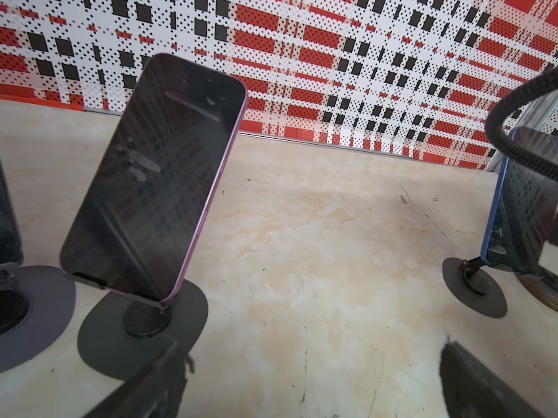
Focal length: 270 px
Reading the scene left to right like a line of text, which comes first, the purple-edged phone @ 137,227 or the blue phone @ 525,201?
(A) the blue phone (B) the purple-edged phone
(B)
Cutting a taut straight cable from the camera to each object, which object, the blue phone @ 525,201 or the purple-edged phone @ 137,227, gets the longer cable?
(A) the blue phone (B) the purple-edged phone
(A)
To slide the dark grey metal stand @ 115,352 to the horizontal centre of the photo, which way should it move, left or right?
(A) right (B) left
(A)
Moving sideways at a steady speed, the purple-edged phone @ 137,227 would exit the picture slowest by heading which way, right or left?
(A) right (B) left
(A)
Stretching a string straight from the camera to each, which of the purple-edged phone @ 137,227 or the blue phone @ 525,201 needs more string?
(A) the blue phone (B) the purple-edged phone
(A)
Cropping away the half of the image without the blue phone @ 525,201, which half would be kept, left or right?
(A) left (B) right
(B)
